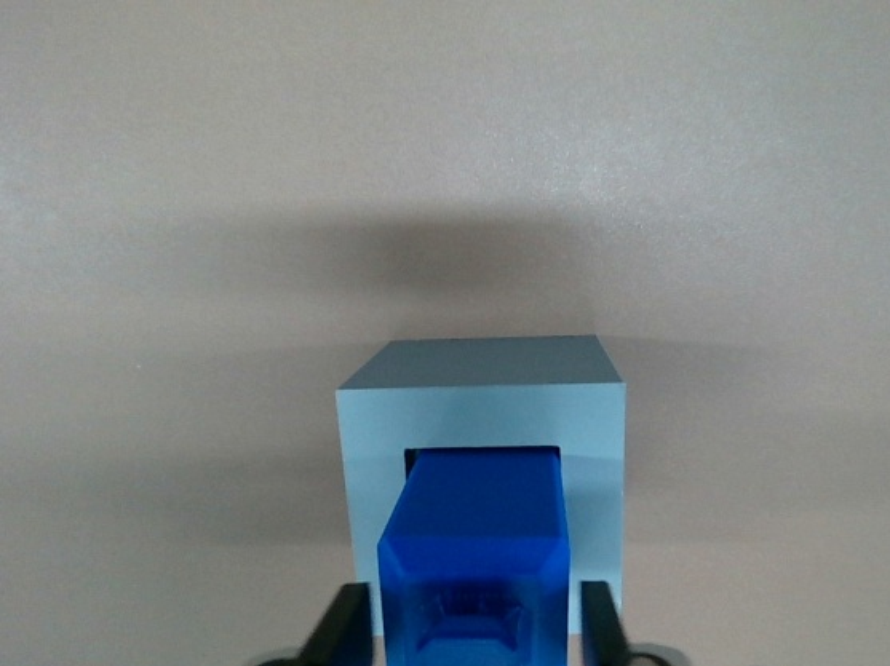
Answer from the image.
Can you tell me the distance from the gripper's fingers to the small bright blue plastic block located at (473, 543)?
Roughly 1.6 cm.
